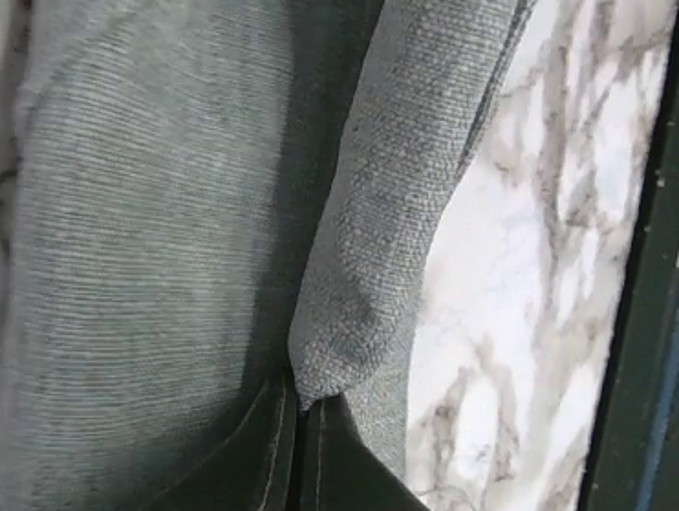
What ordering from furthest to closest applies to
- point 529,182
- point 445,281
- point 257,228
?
point 529,182
point 445,281
point 257,228

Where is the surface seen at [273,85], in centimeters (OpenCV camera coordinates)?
(-1.2, -3.1, 13.6)

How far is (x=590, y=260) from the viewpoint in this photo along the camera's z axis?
27.3cm

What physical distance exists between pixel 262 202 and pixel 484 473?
14.2 cm

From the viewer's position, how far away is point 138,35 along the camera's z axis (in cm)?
11.4

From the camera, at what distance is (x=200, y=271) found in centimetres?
12.6

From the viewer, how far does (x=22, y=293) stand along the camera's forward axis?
111mm

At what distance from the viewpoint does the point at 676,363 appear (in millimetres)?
356

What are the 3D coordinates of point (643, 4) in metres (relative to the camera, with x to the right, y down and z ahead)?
(0.116, -0.095, 0.278)

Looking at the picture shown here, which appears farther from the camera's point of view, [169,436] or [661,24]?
[661,24]

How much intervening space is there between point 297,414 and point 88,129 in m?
0.06

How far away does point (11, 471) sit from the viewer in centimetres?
11.1

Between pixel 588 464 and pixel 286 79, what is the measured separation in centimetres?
23.6

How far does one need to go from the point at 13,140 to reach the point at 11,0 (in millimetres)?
21

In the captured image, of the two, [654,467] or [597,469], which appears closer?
[597,469]

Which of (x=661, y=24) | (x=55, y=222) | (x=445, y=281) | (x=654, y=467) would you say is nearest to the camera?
(x=55, y=222)

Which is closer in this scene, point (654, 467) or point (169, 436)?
point (169, 436)

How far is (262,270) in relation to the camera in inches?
5.42

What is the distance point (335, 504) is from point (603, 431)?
0.850 feet

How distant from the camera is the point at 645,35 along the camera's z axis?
0.28 metres

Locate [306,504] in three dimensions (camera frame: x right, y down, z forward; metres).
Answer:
(-0.004, 0.029, 0.083)

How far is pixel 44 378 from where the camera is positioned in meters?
0.11

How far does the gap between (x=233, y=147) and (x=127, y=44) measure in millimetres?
26
